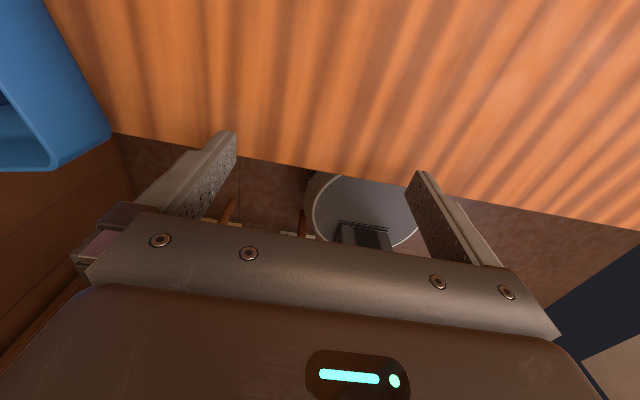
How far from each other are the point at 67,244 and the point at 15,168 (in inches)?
45.28

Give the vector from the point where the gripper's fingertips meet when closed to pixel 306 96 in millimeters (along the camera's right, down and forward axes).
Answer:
(-12, -42, -4)

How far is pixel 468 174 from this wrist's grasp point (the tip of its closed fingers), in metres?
0.110

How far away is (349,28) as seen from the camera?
0.415 ft

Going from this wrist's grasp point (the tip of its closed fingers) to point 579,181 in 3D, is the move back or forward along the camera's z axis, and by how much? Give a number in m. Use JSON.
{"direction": "forward", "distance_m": 0.031}

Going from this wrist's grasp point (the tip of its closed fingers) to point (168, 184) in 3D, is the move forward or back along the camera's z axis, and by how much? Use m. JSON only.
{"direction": "back", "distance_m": 0.060}

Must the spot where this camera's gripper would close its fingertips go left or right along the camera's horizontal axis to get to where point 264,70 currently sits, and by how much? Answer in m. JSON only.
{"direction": "left", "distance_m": 0.036}

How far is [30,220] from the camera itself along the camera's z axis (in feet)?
2.540

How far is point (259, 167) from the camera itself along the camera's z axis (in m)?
1.163

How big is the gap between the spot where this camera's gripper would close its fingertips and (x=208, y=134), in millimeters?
83

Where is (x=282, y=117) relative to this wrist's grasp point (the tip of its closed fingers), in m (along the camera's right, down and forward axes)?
(-0.028, -0.031, 0.003)

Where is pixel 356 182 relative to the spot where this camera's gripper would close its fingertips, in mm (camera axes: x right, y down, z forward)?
(134, -45, 760)

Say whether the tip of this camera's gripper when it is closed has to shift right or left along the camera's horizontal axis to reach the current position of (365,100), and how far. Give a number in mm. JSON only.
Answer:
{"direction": "right", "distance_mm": 24}

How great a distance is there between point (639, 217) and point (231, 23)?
0.343m

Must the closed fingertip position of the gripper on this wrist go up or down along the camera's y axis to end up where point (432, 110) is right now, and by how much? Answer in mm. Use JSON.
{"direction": "up", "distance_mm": 35}

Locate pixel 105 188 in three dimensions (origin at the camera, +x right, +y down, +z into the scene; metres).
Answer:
(-0.947, -0.051, 1.062)

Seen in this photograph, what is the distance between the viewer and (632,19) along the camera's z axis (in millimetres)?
124

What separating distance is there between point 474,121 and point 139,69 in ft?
0.675

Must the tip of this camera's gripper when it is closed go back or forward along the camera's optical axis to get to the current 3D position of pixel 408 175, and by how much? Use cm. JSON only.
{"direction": "forward", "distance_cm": 2.9}

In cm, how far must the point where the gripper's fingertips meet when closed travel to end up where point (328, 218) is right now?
87.5
